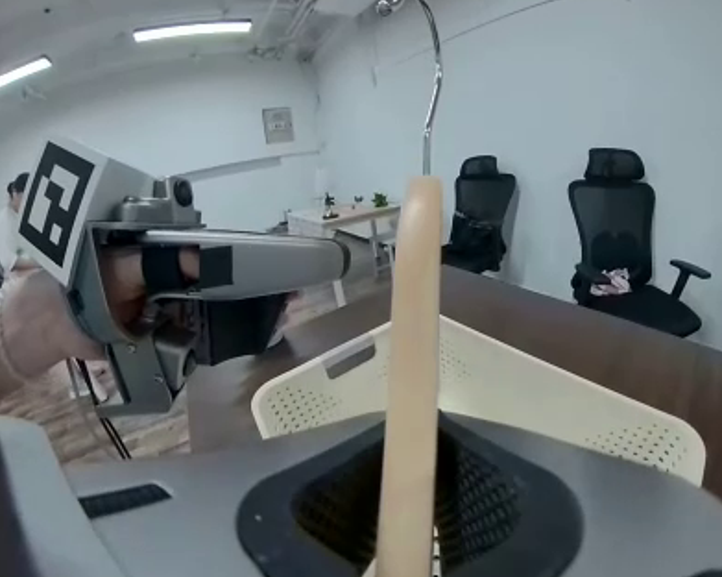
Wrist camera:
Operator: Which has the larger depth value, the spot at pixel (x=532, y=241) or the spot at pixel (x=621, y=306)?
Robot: the spot at pixel (x=532, y=241)
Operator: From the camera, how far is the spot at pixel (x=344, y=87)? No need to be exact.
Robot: 11 feet.
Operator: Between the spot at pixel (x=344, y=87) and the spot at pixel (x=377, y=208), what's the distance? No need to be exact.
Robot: Roughly 8 feet.
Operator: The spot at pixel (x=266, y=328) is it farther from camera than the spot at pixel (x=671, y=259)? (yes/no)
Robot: no
